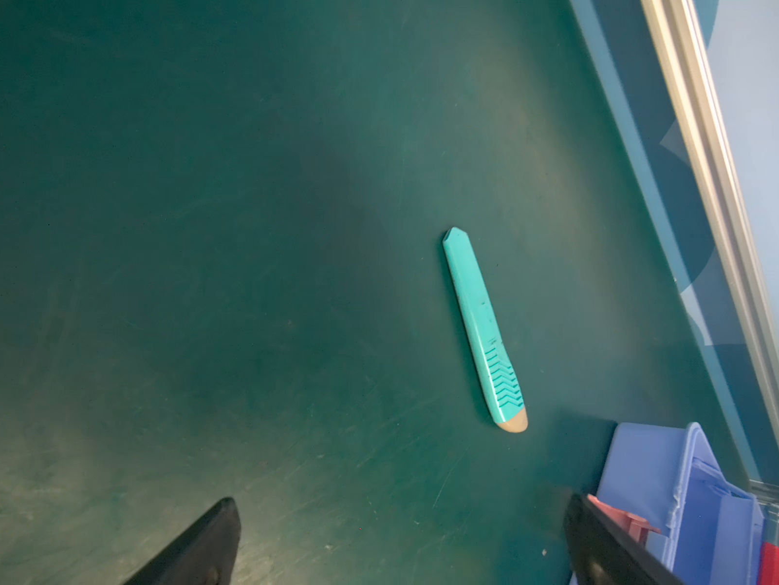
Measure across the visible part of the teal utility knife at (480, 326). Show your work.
Real span ~ 15.1 cm
Edge pixels: (450, 229), (514, 432)
Span in the image = sqrt((514 - 450)**2 + (432 - 229)**2) = 213 px
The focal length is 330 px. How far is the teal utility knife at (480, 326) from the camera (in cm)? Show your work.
Depth = focal length * real span / span in the image = 330 * 15.1 / 213 = 23.4 cm
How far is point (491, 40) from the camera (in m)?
0.284
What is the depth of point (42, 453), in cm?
12.2
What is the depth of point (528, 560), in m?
0.270
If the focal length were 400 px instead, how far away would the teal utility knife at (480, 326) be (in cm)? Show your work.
Depth = focal length * real span / span in the image = 400 * 15.1 / 213 = 28.4 cm
